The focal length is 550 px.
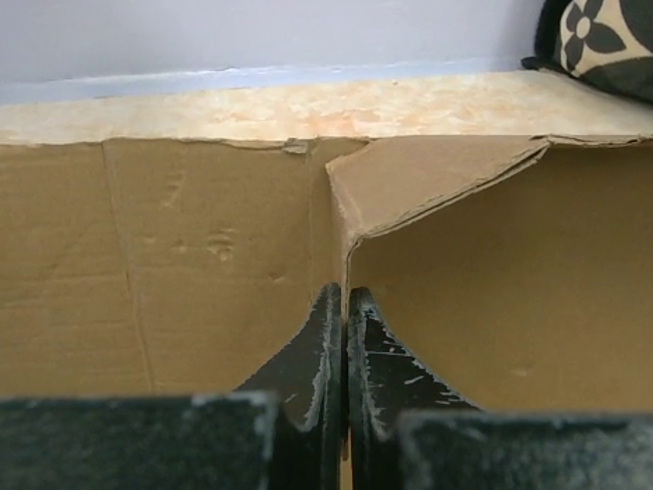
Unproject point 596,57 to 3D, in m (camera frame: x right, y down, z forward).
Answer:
(0.278, -0.193, 0.540)

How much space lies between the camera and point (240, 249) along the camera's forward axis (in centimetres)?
17.4

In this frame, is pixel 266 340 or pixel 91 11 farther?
pixel 91 11

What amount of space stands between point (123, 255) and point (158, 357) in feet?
0.129

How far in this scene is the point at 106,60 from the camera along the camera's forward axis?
1.879 ft

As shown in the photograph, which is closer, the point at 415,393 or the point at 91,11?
the point at 415,393

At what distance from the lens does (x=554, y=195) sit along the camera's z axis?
0.178 m

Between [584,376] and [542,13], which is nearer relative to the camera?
[584,376]

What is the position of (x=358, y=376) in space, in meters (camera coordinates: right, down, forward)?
(0.005, 0.021, 0.088)

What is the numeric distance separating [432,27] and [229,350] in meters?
0.526

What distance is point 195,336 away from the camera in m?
0.187

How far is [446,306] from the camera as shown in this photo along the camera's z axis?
0.193m

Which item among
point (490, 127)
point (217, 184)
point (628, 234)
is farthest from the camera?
point (490, 127)

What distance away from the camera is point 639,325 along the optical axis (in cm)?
20.1

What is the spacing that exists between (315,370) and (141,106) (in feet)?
1.685

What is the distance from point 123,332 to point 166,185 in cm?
5.5

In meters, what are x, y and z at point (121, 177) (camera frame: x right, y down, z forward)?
(-0.061, -0.020, 0.163)

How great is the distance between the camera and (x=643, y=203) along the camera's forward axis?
182mm

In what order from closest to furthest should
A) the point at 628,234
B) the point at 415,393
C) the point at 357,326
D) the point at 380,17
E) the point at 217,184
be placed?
the point at 415,393 → the point at 357,326 → the point at 217,184 → the point at 628,234 → the point at 380,17

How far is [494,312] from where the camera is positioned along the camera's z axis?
0.642 feet

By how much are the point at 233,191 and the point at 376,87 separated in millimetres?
449

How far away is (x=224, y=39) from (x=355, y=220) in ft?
1.692

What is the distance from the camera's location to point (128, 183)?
164mm
